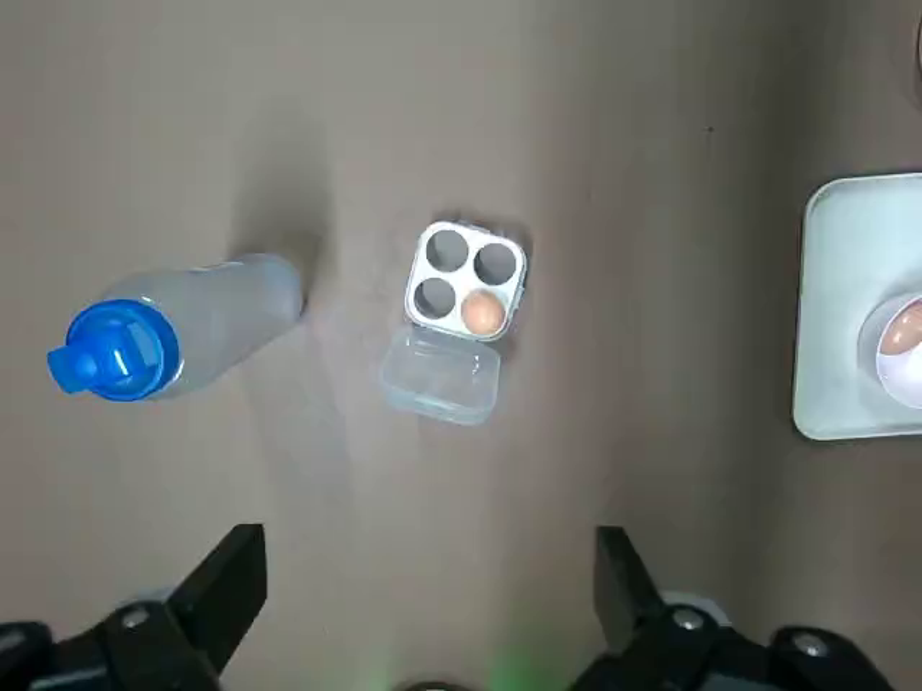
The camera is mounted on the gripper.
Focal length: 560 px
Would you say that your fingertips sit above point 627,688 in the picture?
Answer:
Yes.
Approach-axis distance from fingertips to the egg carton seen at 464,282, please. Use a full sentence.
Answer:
Projected onto the approach axis, the distance from the fingertips to the egg carton seen at 464,282 comes to 0.394m.
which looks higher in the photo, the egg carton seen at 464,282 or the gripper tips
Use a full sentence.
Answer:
In the photo, the egg carton seen at 464,282 appears higher than the gripper tips.
